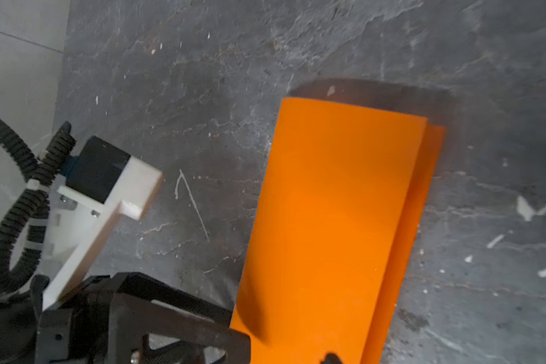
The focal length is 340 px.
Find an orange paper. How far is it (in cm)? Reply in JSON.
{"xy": [353, 159], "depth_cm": 17.2}
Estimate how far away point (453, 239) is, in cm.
15.7
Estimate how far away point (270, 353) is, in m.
0.20
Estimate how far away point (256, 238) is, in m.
0.21
